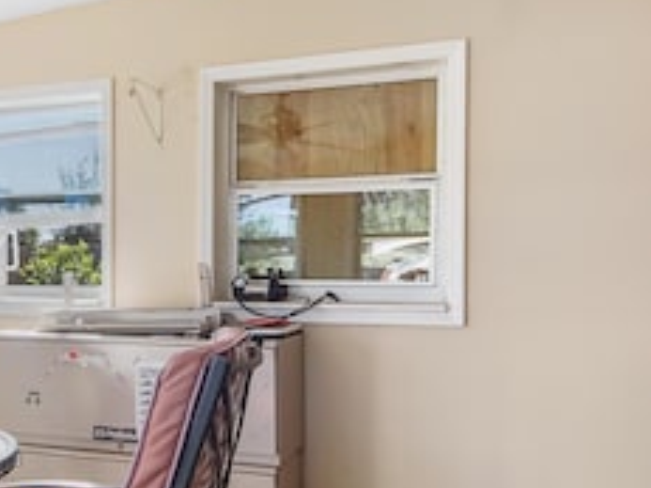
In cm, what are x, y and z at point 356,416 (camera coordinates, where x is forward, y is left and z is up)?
(340, -11, -68)

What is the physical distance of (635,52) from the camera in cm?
325

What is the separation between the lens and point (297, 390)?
332 centimetres

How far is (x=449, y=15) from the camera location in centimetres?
341

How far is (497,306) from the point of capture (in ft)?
10.9

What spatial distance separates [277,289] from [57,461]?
44.7 inches

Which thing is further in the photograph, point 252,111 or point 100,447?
point 252,111

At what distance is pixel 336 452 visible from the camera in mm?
3411

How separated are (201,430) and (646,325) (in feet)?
7.40

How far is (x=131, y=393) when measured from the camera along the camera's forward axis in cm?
311

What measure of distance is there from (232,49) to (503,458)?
1944mm

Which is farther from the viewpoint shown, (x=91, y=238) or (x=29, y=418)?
(x=91, y=238)

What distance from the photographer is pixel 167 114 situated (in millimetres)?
3631

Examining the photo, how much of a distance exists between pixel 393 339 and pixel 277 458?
67 cm

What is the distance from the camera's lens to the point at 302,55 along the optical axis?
3.53 meters

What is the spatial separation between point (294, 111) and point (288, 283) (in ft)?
2.40

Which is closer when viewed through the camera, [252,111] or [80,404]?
[80,404]

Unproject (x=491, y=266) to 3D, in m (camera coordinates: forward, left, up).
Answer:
(3.34, -0.59, -0.09)

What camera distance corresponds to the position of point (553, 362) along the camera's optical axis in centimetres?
327

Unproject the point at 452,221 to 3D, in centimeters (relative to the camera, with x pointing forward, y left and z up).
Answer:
(338, -45, 8)

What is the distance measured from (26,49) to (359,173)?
1.65m
